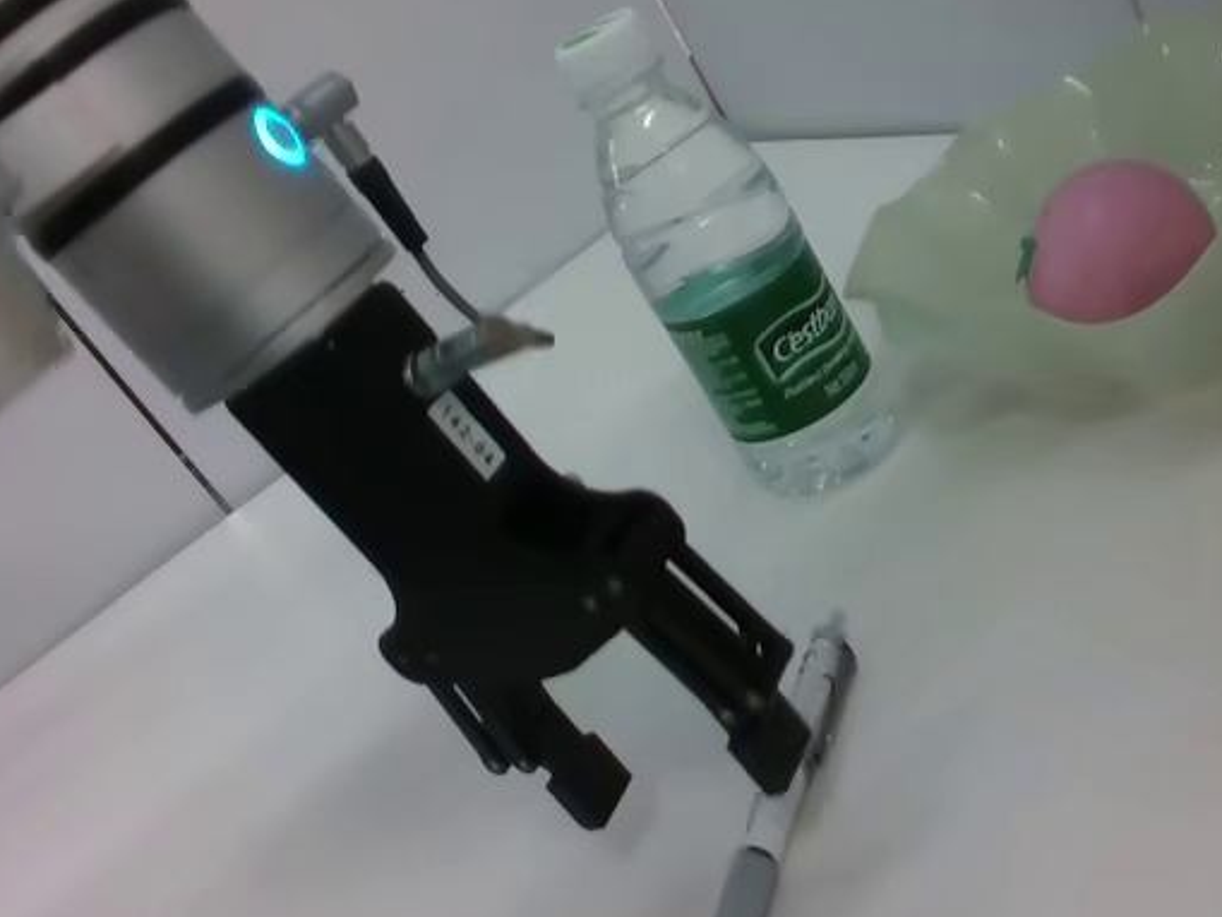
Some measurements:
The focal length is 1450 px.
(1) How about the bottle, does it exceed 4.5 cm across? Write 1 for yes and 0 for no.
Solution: 1
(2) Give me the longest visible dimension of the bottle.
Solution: 18.0 cm
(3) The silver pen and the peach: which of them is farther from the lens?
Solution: the peach
